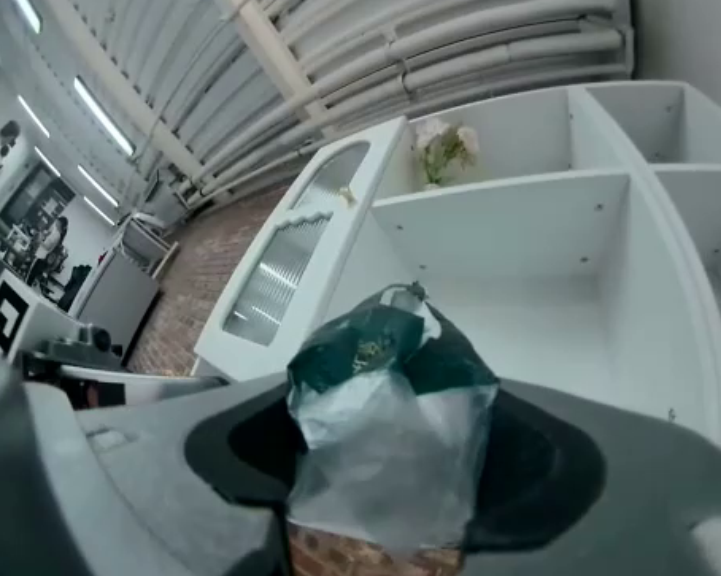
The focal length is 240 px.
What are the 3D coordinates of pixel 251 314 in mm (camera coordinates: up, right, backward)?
(-49, -188, -410)

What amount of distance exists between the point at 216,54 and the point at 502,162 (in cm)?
247.0

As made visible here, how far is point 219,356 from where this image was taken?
38.8cm

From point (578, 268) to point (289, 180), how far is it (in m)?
1.93

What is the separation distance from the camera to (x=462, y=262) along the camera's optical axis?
447mm

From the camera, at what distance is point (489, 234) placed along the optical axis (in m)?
0.36

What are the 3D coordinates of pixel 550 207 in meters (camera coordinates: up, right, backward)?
(0.109, 0.270, -0.265)

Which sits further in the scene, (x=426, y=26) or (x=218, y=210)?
(x=218, y=210)

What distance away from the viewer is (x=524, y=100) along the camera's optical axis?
14.08 inches

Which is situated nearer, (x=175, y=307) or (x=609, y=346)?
(x=609, y=346)

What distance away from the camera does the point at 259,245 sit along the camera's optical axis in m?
0.52

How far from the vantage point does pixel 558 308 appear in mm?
357

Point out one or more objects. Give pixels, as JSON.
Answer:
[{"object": "pack", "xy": [388, 402]}]

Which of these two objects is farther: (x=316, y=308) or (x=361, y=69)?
(x=361, y=69)

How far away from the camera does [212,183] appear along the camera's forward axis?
2.28 meters

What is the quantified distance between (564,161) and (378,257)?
546 millimetres

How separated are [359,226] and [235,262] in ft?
4.40

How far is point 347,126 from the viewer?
1.27 meters
